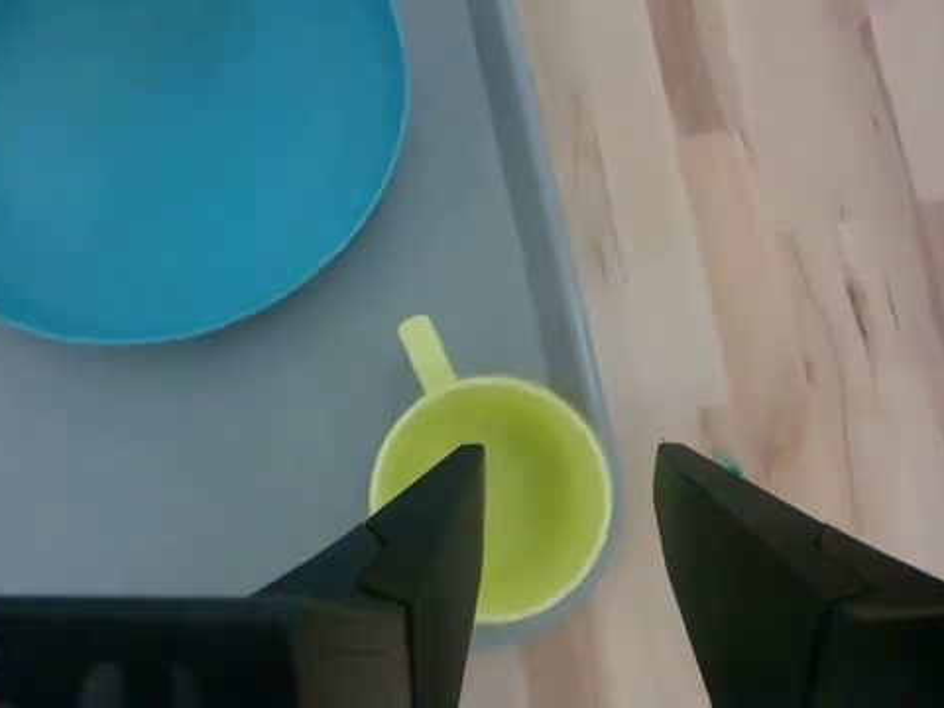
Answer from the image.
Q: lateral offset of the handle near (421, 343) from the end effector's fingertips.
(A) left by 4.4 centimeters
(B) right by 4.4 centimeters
(A)
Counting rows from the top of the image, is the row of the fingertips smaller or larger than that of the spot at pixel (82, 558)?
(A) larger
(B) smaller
(B)
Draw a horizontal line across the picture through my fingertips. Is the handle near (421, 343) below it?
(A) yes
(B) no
(B)
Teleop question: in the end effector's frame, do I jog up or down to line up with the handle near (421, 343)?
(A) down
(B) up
(A)
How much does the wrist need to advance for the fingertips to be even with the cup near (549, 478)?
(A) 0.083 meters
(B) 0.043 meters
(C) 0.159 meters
(C)
